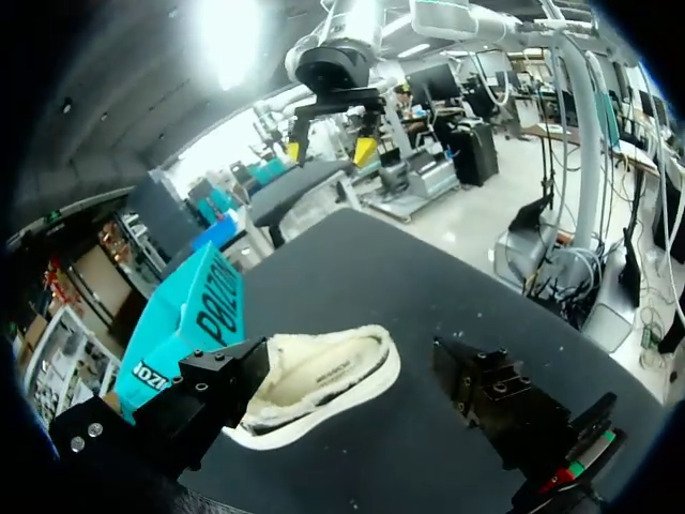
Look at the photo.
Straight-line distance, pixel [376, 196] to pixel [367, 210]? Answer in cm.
about 18.1 cm
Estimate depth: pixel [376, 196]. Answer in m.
about 2.349 m
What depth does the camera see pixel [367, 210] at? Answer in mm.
about 2362 mm
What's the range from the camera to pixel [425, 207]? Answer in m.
about 1.939 m
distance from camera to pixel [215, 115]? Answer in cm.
about 340.9 cm
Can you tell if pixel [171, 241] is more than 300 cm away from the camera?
no
